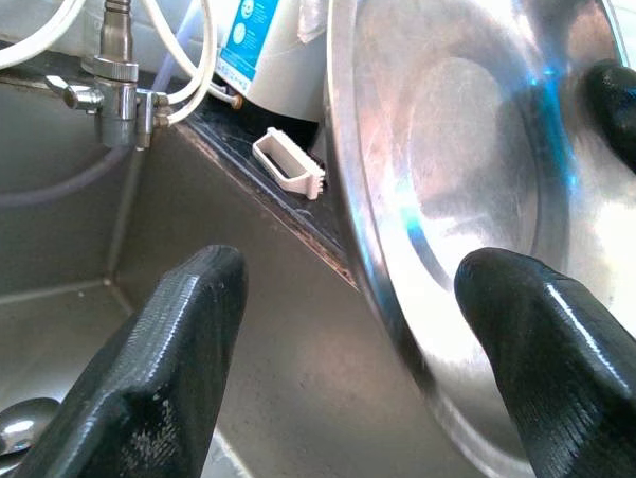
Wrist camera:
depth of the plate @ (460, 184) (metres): 0.153
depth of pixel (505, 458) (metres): 0.097
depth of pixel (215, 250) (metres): 0.092
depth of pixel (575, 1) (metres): 0.178
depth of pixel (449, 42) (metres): 0.154
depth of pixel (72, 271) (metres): 0.455
